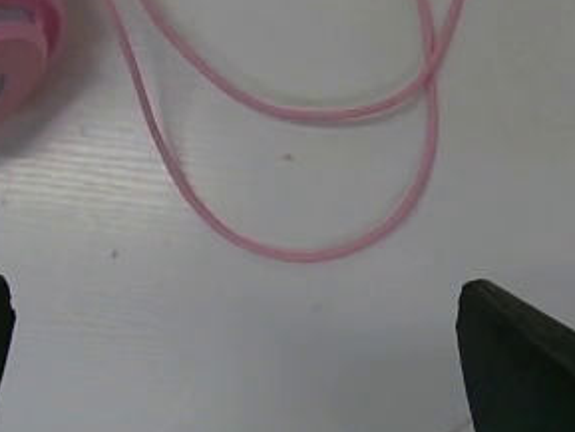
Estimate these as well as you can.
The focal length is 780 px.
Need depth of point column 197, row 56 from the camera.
Roughly 15in

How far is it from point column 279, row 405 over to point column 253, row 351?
Roughly 1in

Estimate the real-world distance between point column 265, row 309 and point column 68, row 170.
Roughly 5in

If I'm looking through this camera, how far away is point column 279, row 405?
Roughly 15in

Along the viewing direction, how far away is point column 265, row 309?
Roughly 15in

